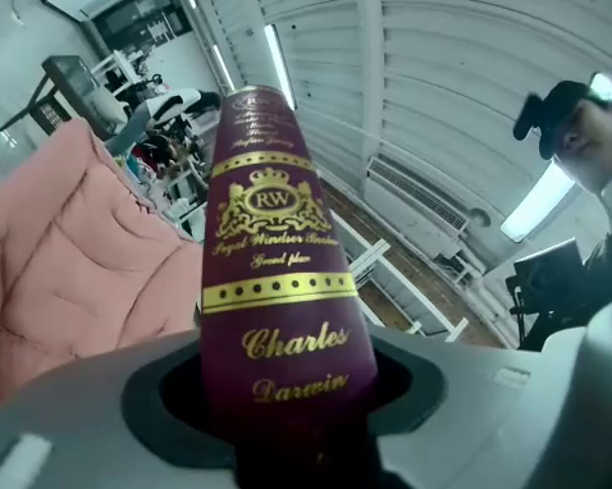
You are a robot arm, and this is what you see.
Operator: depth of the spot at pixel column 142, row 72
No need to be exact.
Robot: 2.1 metres
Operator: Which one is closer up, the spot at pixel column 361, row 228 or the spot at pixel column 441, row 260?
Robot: the spot at pixel column 441, row 260
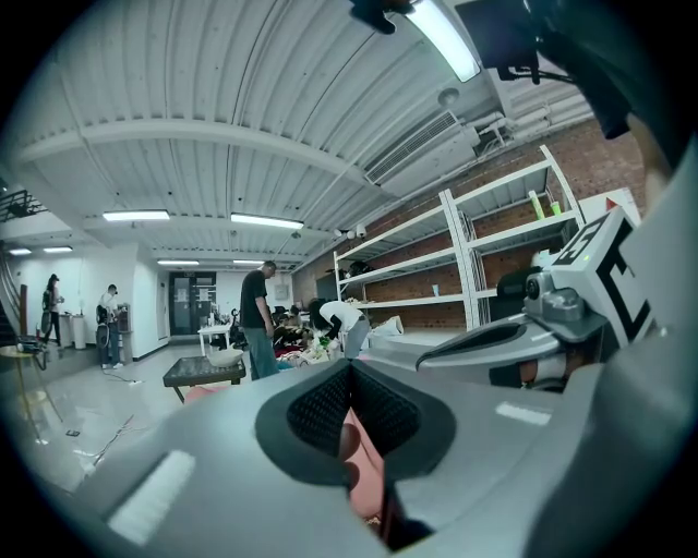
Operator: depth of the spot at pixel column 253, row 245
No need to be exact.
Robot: 4.3 metres
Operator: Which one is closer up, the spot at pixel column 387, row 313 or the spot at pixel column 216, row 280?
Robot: the spot at pixel column 387, row 313
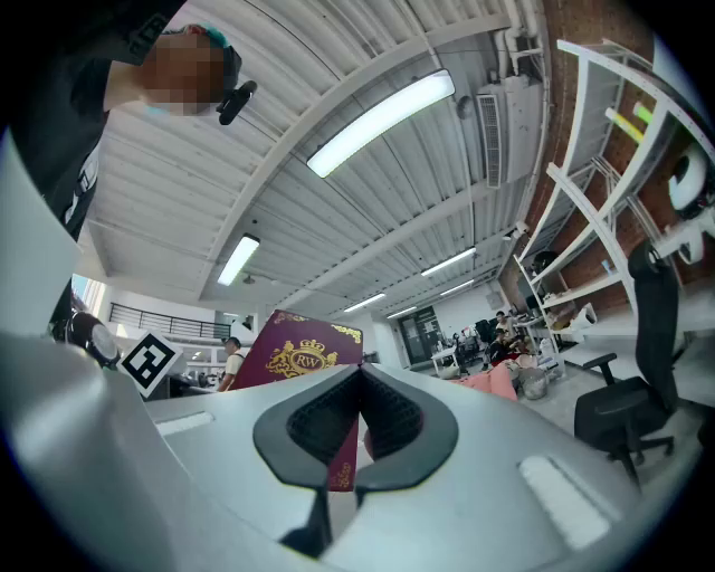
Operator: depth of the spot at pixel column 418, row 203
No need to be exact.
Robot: 2.2 metres
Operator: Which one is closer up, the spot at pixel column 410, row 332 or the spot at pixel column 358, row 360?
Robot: the spot at pixel column 358, row 360
